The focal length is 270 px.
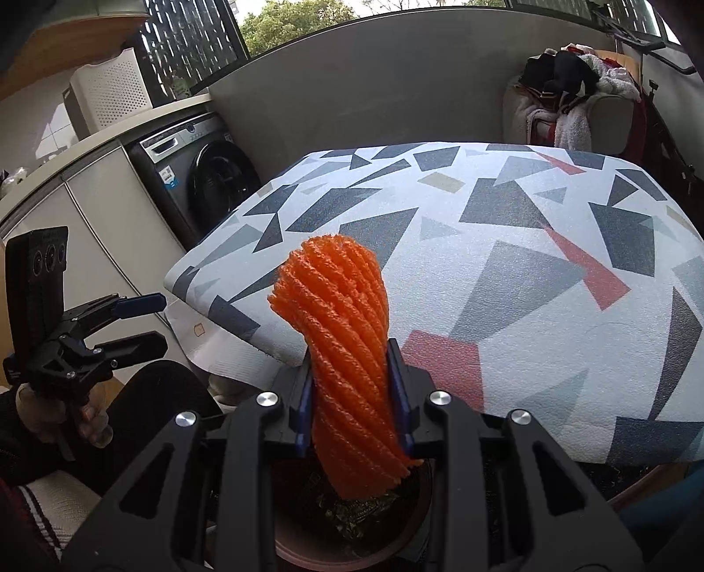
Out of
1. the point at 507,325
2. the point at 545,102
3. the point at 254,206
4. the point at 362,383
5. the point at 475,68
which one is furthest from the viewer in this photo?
the point at 475,68

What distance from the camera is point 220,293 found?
1.169 feet

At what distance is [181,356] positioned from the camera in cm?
74.9

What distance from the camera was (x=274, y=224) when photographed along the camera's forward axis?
1.527ft

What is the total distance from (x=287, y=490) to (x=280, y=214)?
49.5 cm

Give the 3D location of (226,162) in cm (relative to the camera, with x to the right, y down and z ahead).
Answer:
(-57.1, -54.2, 105.2)

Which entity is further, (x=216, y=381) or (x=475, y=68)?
(x=475, y=68)

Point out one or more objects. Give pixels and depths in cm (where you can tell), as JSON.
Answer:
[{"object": "bin", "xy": [367, 524]}, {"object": "orange foam net sleeve", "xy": [348, 352]}, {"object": "washing machine", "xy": [203, 176], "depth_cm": 89.1}]

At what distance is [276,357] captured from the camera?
25.5 centimetres

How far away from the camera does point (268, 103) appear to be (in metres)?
1.035

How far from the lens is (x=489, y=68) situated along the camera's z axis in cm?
84.3

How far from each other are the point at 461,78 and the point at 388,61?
34.3 centimetres

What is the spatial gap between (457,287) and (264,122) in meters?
1.272

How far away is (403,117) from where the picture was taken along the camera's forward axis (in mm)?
1088

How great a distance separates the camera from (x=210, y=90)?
0.959m

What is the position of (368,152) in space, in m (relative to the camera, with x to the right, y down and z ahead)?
(0.041, -0.335, 0.645)

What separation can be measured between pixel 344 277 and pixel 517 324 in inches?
6.15

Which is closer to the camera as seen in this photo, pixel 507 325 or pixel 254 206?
pixel 507 325
